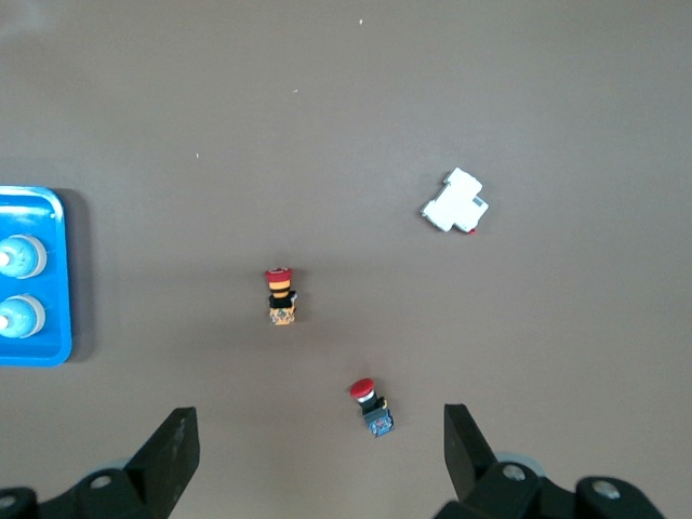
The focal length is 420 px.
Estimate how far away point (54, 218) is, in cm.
61.5
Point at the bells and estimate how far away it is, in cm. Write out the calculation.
Location: (20, 257)
Opposite edges: (23, 235), (23, 278)
Size in pixels = 278 - 235 = 43 px
Real size ≈ 6.2 cm
Depth = focal length · real size / size in pixels = 420 · 6.2 / 43 = 60.6 cm
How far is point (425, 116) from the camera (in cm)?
57.6
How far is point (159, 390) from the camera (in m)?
0.641
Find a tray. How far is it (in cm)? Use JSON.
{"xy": [54, 270], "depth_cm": 62.5}
